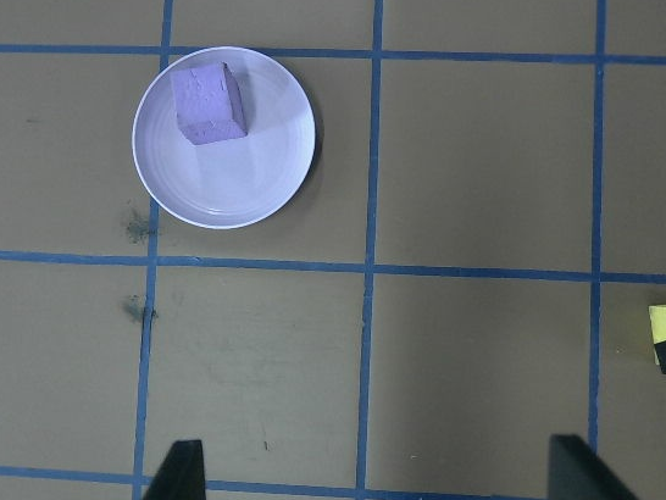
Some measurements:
- Give me the range from the camera to the purple block at column 205, row 103.
A. 568 millimeters B. 345 millimeters
- A. 568 millimeters
- Tell me how far into the scene pixel column 137, row 32 sits, measured from the camera.
A. 85 millimeters B. 328 millimeters C. 167 millimeters D. 642 millimeters
- D. 642 millimeters
- What's the range from the camera to the lavender plate at column 265, row 193?
A. 615 millimeters B. 283 millimeters
- A. 615 millimeters
- What's the straight distance from pixel column 427, row 416 over to the lavender plate at column 265, row 193?
A. 534 millimeters B. 964 millimeters C. 1741 millimeters D. 296 millimeters
- D. 296 millimeters
- Quick check: how far is pixel column 545, row 401 from pixel column 137, row 32?
A. 609 millimeters B. 299 millimeters
- A. 609 millimeters
- Guess how far pixel column 545, row 401 is from the lens.
A. 290 millimeters B. 1221 millimeters C. 2506 millimeters D. 595 millimeters
- D. 595 millimeters
- What's the depth to pixel column 427, row 416?
A. 1815 millimeters B. 3154 millimeters C. 1044 millimeters D. 601 millimeters
- D. 601 millimeters
- Could you tell me how far apart pixel column 494, row 239 and the purple block at column 205, row 103 really are?
A. 586 millimeters B. 335 millimeters
- B. 335 millimeters
